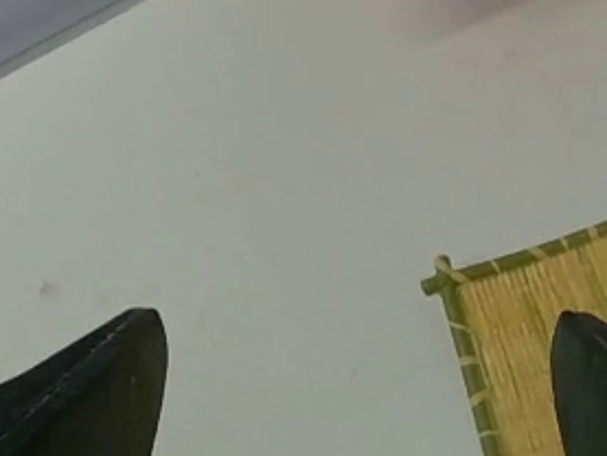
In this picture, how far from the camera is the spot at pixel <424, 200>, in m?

Approx. 0.508 m.

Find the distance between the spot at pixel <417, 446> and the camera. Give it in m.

Approx. 0.445 m.

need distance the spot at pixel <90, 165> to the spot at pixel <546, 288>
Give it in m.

Approx. 0.382 m.

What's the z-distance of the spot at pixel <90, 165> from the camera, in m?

Approx. 0.676 m.

